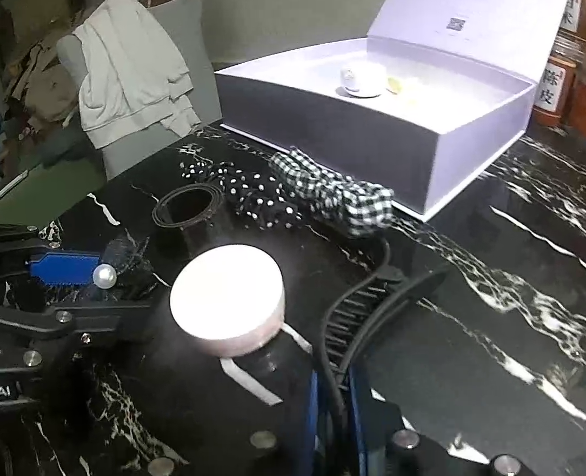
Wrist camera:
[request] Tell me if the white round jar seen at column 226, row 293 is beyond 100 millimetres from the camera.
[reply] yes
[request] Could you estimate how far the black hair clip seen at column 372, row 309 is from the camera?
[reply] 139 millimetres
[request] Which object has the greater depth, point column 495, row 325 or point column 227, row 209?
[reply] point column 227, row 209
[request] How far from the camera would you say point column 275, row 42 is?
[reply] 817 millimetres
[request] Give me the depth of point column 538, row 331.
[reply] 125 millimetres
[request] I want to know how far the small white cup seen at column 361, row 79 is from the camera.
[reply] 316 millimetres
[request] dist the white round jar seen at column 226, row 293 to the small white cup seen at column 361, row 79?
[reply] 279 millimetres
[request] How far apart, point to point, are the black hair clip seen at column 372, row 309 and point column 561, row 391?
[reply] 100 millimetres
